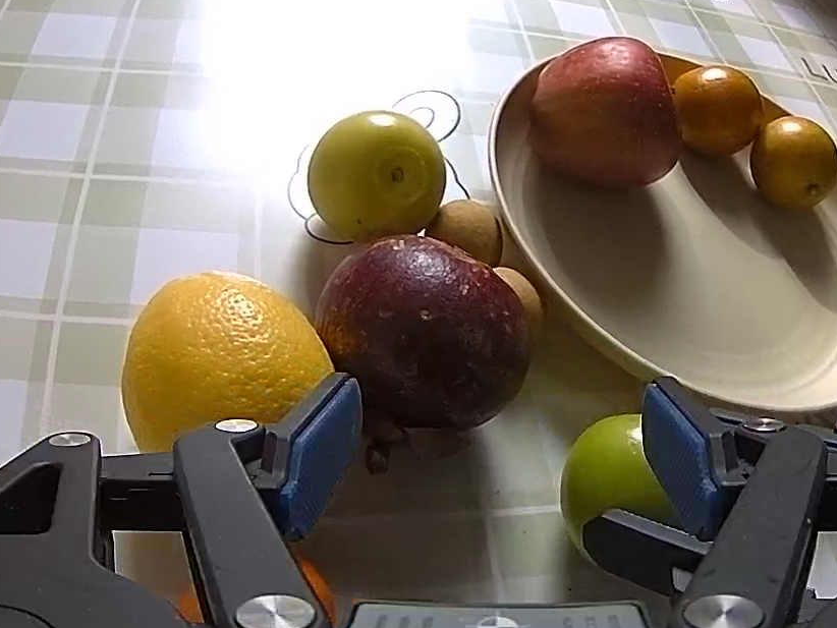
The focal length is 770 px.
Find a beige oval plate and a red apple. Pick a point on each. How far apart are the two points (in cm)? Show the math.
Beige oval plate: pixel (777, 311), depth ≈ 30.5 cm
Red apple: pixel (602, 105), depth ≈ 28.2 cm
Difference in the image plane ≈ 11.4 cm
Depth difference = 30.5 − 28.2 = 2.3 cm
Distance = √(difference in the image plane² + depth difference²) = √(11.4² + 2.3²) = 11.6 cm
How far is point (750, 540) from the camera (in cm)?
7.3
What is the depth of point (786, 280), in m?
0.320
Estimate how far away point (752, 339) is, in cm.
29.1
